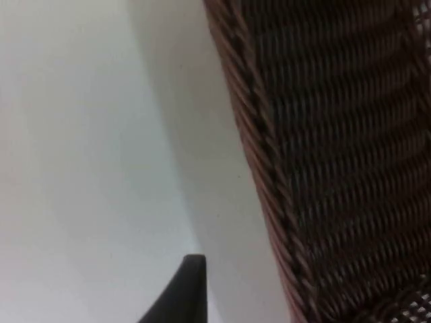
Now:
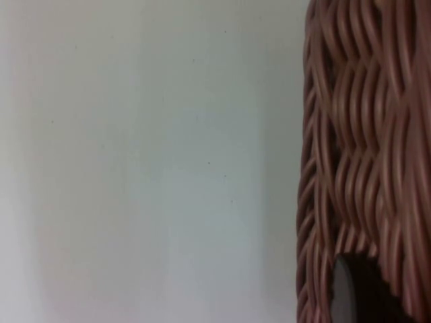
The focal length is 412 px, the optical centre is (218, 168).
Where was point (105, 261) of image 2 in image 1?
out of view
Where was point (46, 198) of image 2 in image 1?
out of view
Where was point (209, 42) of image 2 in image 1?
[224, 182]
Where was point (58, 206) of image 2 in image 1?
out of view
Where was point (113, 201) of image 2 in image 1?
out of view
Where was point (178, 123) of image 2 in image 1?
[218, 268]
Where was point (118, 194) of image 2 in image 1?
out of view
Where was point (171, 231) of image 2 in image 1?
out of view
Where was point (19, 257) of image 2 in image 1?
out of view
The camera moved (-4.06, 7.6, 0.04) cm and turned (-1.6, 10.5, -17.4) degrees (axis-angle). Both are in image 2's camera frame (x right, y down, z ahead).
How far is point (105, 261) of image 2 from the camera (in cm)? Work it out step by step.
Match in image 1: out of view, so can't triangulate
Estimated depth ≈ 25.1 cm
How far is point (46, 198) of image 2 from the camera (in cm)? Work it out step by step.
Match in image 1: out of view, so can't triangulate
Estimated depth ≈ 23.2 cm
